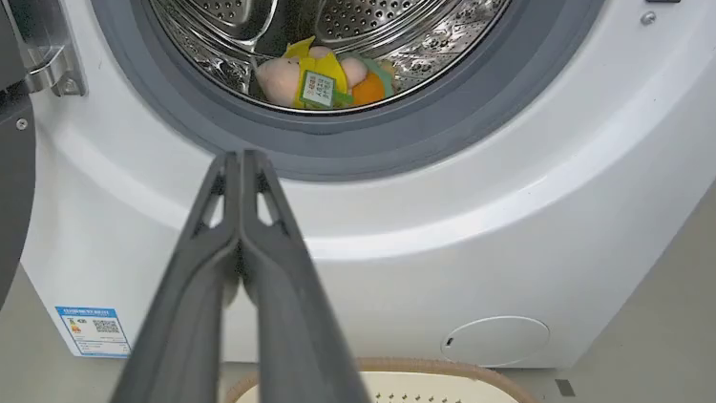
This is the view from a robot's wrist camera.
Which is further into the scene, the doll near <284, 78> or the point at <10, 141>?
I'd go with the doll near <284, 78>.

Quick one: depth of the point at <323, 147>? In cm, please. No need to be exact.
Approximately 41 centimeters.

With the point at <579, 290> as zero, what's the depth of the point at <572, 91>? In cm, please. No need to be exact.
Something like -15 centimeters.

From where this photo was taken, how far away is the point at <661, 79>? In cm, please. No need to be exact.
Looks like 37 centimeters.

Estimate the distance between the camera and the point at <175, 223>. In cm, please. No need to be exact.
40 centimeters.

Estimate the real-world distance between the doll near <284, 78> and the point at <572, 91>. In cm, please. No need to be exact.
It comes to 27 centimeters.

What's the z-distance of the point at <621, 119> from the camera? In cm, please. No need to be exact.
About 39 centimeters from the camera.

